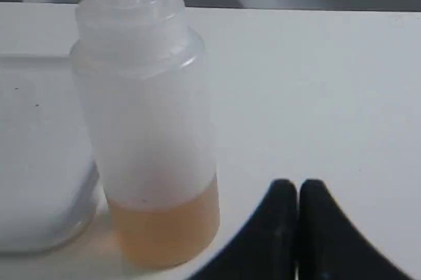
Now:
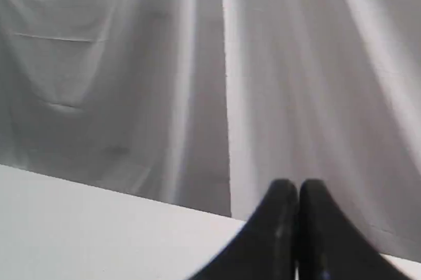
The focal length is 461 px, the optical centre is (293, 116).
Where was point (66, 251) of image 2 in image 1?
out of view
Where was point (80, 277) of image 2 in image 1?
out of view
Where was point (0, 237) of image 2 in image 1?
out of view
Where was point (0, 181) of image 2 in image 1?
out of view
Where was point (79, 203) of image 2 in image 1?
out of view
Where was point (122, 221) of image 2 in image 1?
out of view
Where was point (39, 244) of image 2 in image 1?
out of view
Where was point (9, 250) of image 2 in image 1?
out of view
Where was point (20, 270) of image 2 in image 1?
out of view
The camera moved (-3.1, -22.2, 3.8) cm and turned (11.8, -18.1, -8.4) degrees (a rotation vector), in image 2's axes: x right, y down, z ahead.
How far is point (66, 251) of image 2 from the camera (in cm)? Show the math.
Same point in image 1: out of view, so can't triangulate
Estimated depth ≈ 64.7 cm
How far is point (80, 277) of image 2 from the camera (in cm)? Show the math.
Same point in image 1: out of view, so can't triangulate
Estimated depth ≈ 60.5 cm
